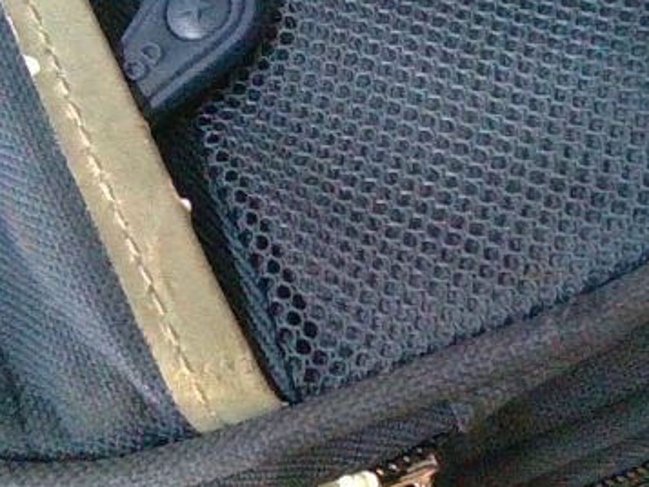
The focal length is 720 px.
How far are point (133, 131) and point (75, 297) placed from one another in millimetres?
20

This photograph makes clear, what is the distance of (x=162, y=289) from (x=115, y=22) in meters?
0.037

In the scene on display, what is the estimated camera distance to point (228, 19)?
0.285 feet

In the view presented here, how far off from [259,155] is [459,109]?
0.077ft

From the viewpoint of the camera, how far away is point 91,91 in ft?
0.289

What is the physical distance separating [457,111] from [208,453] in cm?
4.6

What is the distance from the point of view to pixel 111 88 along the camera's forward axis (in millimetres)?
88

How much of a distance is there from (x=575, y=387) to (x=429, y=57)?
0.139ft

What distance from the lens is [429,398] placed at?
0.072m

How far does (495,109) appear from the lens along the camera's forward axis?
0.080 metres

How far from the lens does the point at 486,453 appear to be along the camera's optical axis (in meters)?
0.087

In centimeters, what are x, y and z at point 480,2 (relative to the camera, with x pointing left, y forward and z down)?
(-1.8, 8.5, -2.8)

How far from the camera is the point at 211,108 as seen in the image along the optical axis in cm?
8.8

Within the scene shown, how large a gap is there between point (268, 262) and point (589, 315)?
35 millimetres

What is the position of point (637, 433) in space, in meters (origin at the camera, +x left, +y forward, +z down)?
(-0.039, 0.086, 0.024)

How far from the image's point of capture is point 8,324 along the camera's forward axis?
0.301ft

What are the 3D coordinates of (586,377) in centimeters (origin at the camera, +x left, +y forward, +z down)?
(-3.1, 8.2, 1.6)

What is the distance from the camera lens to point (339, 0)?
0.289 feet
